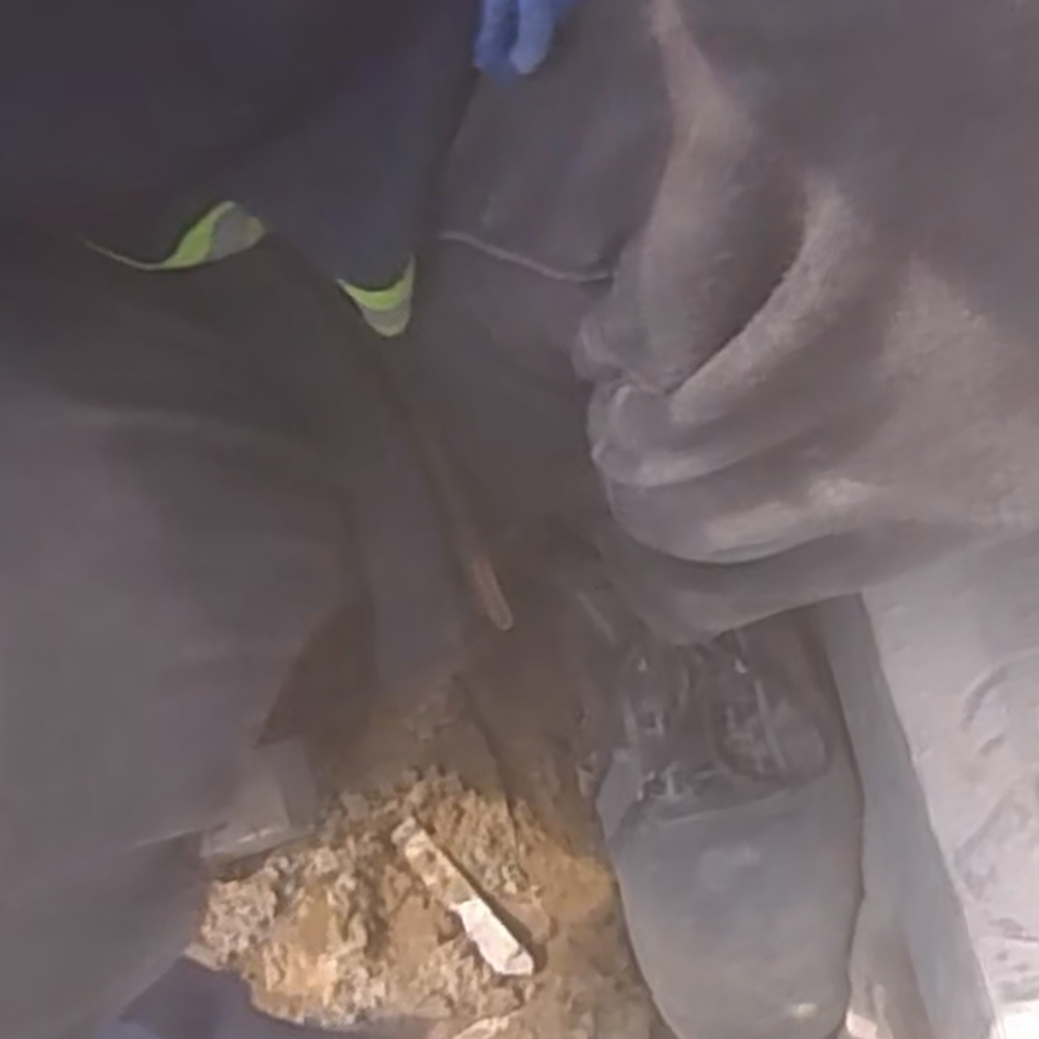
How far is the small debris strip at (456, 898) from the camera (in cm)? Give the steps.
Edges: (402, 821), (524, 980)
Real span: about 9.3 cm
Apparent span = sqrt((524 - 402)^2 + (980 - 821)^2) = 200 px
Focal length: about 1160 px
Depth = focal length * real span / apparent span = 1160 * 9.3 / 200 = 53.9 cm
